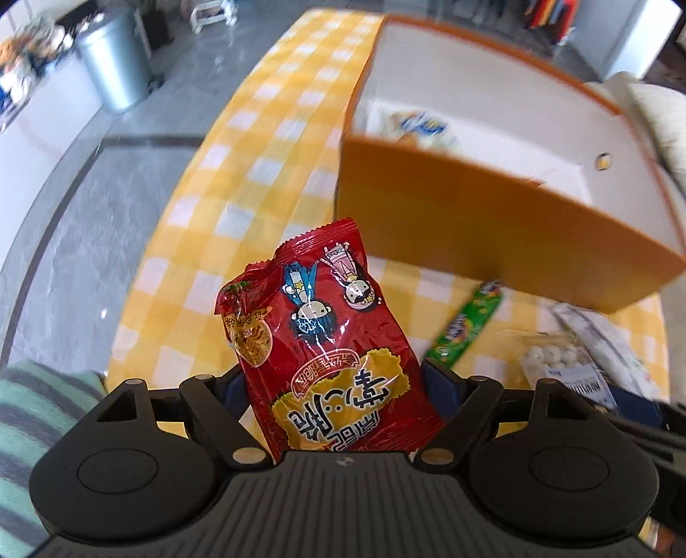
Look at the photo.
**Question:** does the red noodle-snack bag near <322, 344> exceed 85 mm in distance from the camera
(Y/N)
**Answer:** Y

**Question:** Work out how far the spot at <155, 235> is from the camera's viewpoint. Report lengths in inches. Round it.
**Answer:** ~10 in

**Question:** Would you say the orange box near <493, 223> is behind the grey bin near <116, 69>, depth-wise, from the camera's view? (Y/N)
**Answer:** N

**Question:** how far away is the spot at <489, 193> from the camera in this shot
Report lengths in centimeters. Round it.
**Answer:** ~16 cm

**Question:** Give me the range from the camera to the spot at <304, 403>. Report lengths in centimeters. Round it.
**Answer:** ~12 cm

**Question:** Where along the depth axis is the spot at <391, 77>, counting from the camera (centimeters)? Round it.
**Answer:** ~29 cm

